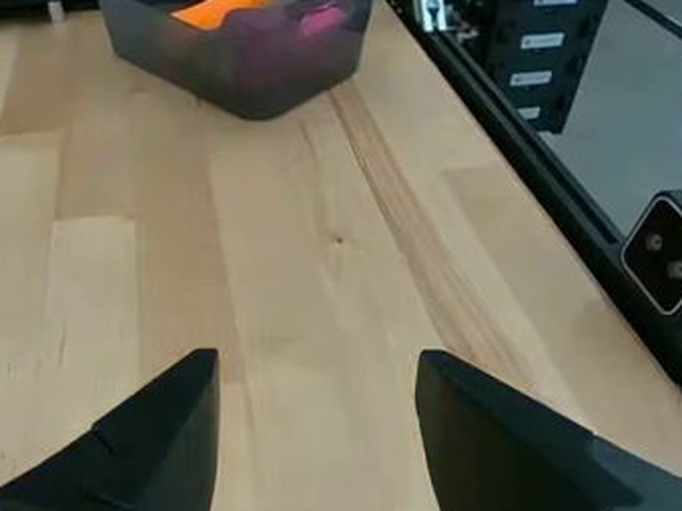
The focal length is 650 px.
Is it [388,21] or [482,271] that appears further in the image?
[388,21]

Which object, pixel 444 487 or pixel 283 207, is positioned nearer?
pixel 444 487

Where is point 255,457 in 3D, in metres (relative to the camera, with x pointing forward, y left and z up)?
(0.302, 0.041, -0.096)

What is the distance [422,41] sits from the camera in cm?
72.5

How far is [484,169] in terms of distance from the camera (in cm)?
54.4

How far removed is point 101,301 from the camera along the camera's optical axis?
1.211ft

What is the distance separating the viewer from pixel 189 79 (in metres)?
0.563

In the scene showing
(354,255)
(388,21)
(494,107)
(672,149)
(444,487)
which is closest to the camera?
(444,487)

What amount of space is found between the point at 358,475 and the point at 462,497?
225 millimetres

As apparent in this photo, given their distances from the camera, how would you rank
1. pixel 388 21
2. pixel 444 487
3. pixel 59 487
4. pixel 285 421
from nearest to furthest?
pixel 59 487 < pixel 444 487 < pixel 285 421 < pixel 388 21

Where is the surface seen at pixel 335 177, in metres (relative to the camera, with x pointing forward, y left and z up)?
(0.509, 0.006, 0.060)

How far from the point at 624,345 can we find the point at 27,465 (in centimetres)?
33.0

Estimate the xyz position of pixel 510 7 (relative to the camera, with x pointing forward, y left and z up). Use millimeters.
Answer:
(823, -201, 301)

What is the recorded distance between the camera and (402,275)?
423 mm

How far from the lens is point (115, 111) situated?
559 millimetres

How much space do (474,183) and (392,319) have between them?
0.179 metres

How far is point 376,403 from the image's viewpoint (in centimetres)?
33.8

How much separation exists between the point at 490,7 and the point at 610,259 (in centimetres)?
49.7

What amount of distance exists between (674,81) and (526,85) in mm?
2002

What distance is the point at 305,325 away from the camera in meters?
0.376

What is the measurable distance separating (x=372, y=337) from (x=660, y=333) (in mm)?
161

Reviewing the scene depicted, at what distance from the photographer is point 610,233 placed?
0.453 meters

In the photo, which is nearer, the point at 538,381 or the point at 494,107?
the point at 538,381
